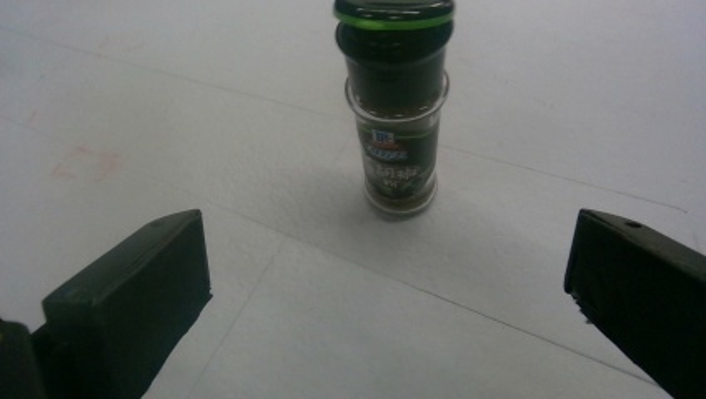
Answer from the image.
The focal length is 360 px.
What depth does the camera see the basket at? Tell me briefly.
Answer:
I can't tell, because I don't see any basket.
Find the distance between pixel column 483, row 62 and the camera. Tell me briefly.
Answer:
Relative to the camera, pixel column 483, row 62 sits at a depth of 10.5 in.
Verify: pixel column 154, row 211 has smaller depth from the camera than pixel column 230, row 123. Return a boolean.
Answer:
True
